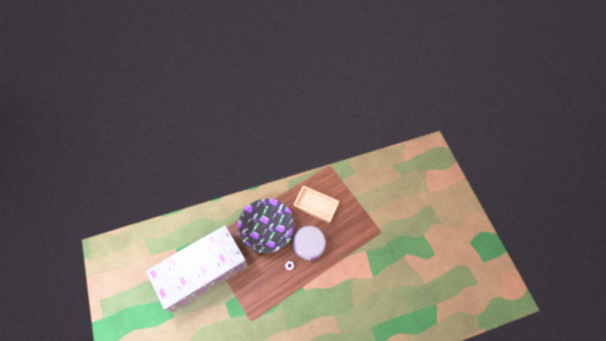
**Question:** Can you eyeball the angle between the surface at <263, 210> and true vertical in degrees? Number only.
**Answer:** 51

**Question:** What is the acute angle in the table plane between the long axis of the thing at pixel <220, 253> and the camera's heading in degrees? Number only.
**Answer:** 54

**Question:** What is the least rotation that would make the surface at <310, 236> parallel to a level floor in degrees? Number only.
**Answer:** 0

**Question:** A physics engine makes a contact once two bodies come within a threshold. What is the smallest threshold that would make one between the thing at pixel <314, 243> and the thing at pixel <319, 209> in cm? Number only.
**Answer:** 3.4

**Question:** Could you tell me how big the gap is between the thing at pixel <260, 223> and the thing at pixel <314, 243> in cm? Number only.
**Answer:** 0.8

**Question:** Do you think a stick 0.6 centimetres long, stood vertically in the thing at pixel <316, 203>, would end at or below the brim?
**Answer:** Yes

